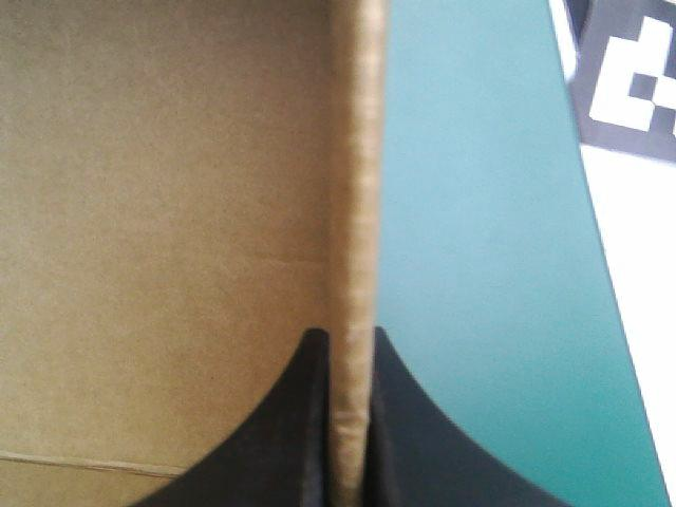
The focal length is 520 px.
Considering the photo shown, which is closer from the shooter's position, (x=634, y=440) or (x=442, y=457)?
(x=442, y=457)

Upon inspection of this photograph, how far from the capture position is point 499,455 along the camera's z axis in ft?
0.904

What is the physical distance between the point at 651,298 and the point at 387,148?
6.68 inches

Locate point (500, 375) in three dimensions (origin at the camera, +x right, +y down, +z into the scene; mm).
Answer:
(86, 78, 278)

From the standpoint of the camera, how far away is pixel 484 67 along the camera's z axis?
28.9 centimetres

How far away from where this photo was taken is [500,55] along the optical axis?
0.291 metres

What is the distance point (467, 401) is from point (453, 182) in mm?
116

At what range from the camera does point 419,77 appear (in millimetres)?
284

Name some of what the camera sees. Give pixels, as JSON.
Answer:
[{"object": "black-and-white marker", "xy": [631, 74]}]

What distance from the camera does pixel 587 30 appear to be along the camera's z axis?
299mm

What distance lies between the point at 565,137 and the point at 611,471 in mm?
183

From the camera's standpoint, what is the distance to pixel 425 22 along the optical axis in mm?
286

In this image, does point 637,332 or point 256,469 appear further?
point 637,332

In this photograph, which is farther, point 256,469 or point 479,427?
point 479,427

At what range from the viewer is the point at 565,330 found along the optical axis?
28.5cm

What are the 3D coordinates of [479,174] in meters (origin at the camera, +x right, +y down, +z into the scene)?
(0.077, -0.029, 0.284)

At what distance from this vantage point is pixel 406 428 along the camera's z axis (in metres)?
0.078

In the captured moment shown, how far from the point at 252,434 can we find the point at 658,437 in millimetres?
295
